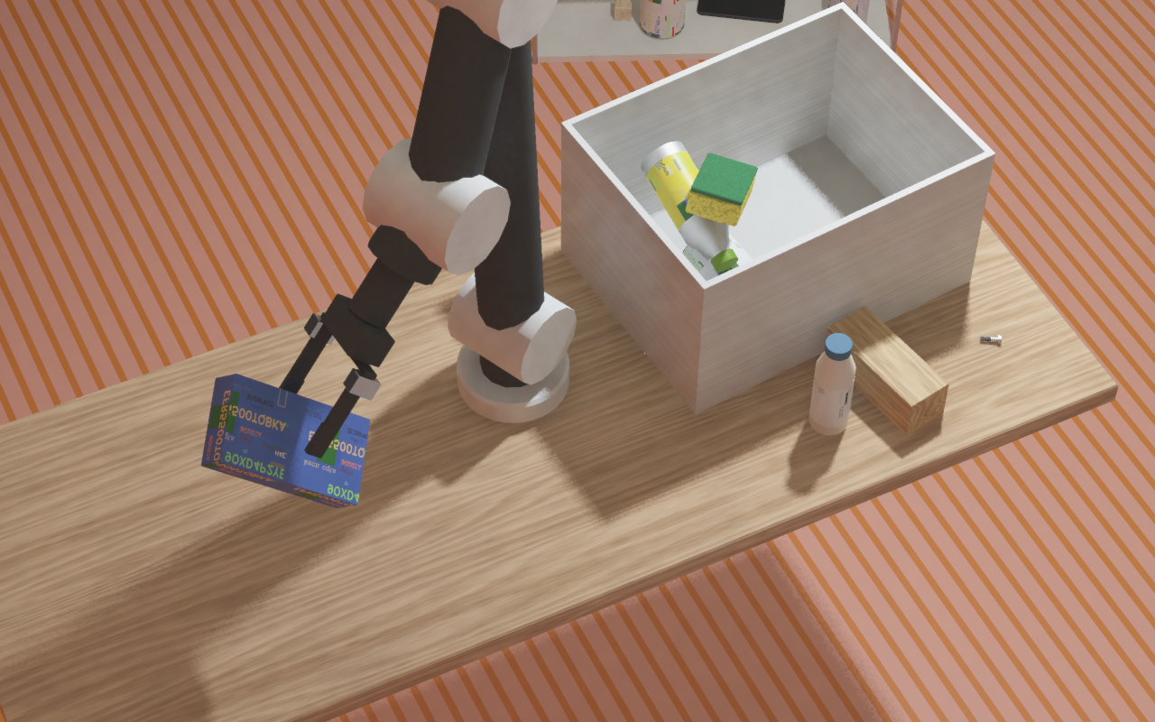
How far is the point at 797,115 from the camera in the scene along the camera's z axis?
3.077 m

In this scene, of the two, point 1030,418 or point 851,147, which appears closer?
point 1030,418

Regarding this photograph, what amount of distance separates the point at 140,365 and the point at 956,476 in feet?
4.370

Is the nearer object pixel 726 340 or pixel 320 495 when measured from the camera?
pixel 320 495

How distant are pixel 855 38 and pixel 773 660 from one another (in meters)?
1.087

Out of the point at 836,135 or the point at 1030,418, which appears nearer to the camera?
the point at 1030,418

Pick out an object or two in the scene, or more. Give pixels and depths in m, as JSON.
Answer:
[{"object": "box", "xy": [278, 439], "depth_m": 2.495}, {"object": "bottle", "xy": [833, 386], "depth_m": 2.768}]

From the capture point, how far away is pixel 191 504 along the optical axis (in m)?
2.766

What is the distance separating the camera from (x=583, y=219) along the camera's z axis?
2.911 m

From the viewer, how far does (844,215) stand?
10.019ft

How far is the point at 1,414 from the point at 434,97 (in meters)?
1.788

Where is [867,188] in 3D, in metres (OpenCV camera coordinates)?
(0.364, -0.217, 3.084)

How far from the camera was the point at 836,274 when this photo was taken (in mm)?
2814

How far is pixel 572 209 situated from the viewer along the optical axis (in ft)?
9.607

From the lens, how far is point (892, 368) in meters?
2.830

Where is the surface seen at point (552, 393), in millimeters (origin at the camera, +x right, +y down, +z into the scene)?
(-29, 37, 2831)

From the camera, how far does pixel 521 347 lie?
2743 millimetres

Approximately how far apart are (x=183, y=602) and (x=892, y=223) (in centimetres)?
90.2
